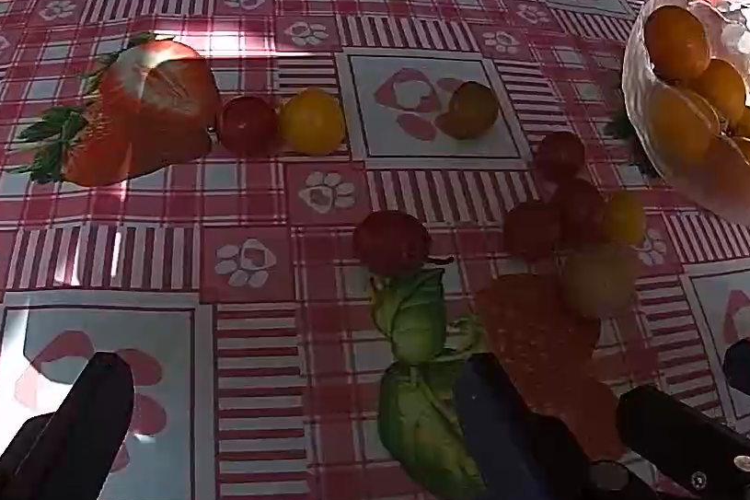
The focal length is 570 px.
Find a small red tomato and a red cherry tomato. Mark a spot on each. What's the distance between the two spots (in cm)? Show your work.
Small red tomato: pixel (392, 241), depth ≈ 17.8 cm
Red cherry tomato: pixel (530, 228), depth ≈ 17.7 cm
Gap across the image ≈ 4.7 cm
Depth gap = 17.8 - 17.7 = 0.1 cm
Total distance = sqrt(gap across the image^2 + depth gap^2) = sqrt(4.7^2 + 0.1^2) = 4.7 cm
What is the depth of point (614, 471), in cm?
7.1
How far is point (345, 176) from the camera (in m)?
0.204
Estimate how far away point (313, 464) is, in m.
0.145
